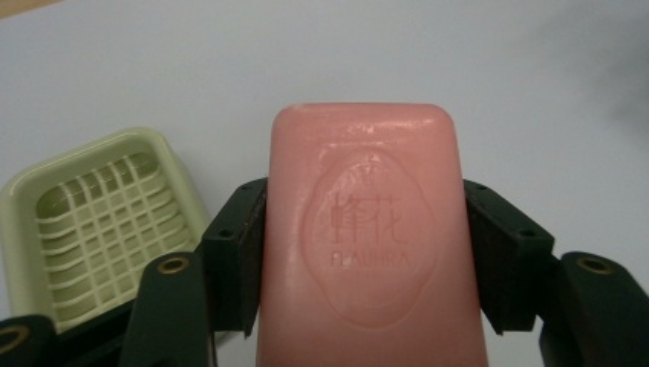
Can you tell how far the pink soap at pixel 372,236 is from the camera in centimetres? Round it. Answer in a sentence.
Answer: The pink soap at pixel 372,236 sits 8 cm from the camera.
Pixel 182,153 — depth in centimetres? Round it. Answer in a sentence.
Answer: The estimated depth of pixel 182,153 from the camera is 22 cm.
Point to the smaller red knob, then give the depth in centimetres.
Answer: There isn't a smaller red knob in this view.
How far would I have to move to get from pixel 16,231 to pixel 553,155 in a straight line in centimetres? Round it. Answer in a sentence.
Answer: The actual distance between pixel 16,231 and pixel 553,155 is close to 31 cm.
